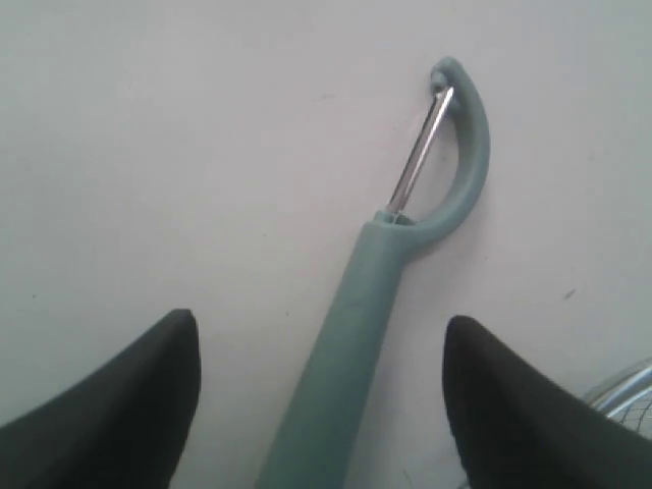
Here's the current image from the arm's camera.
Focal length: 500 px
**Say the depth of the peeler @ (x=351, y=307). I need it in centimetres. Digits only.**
14.6

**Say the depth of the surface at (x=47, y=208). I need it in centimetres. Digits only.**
13.7

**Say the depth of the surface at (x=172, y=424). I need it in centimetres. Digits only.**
10.0

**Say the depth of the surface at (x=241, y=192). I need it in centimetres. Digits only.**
15.4

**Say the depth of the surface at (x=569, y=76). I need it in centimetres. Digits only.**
19.8

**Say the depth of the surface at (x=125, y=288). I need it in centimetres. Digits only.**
14.1

